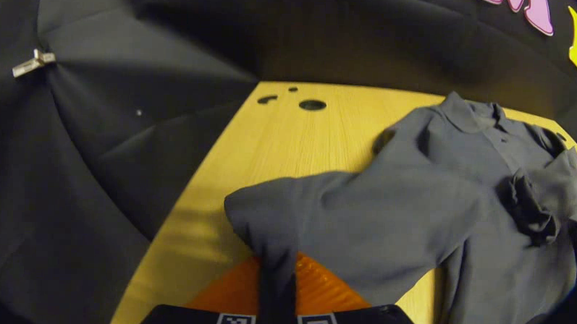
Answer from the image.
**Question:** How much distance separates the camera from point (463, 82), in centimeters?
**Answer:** Approximately 41.6 centimeters.

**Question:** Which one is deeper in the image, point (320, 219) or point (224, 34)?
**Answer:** Point (224, 34) sits farther back.

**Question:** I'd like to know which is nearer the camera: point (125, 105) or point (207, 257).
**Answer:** Point (207, 257), by the look of it.

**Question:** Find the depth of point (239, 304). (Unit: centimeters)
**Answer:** Roughly 8.1 centimeters.

